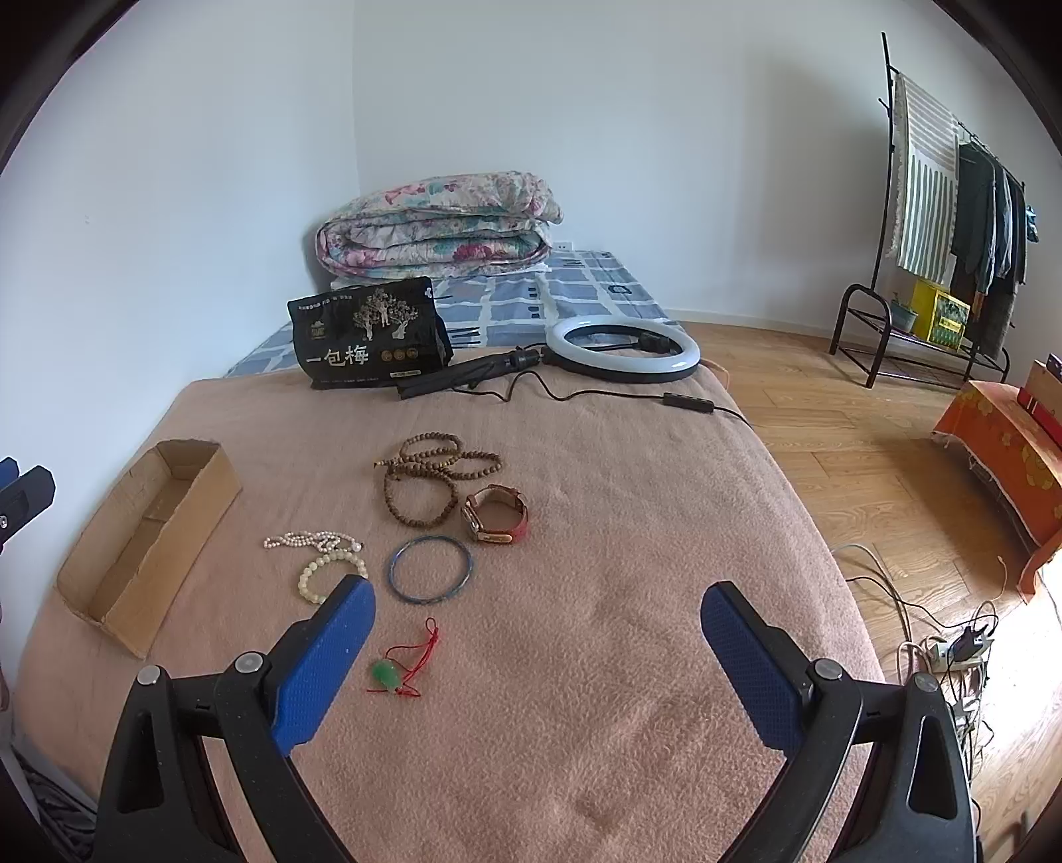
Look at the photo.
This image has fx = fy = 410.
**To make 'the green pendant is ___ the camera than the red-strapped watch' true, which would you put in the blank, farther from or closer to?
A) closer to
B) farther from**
A) closer to

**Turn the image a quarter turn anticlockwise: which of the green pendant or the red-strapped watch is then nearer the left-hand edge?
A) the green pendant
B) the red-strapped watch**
B) the red-strapped watch

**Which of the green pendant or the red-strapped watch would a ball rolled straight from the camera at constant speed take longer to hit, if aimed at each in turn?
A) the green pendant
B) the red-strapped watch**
B) the red-strapped watch

